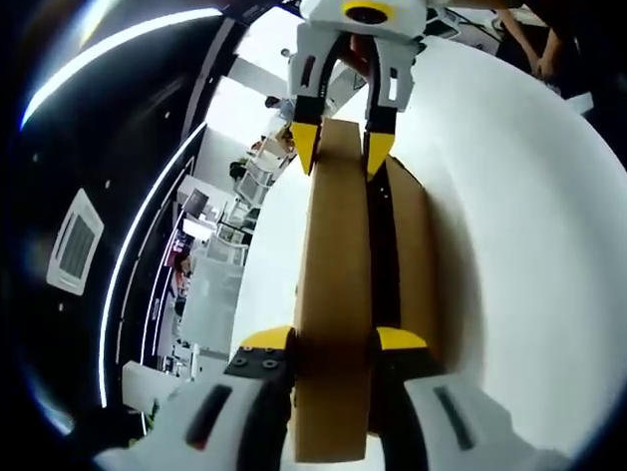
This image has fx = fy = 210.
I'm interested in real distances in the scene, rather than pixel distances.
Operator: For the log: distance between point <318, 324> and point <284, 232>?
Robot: 57.8 cm.
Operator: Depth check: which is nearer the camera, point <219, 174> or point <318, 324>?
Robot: Point <318, 324>.
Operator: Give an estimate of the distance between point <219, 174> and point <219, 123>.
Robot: 162.7 cm.
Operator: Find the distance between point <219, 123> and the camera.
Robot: 498.4 cm.
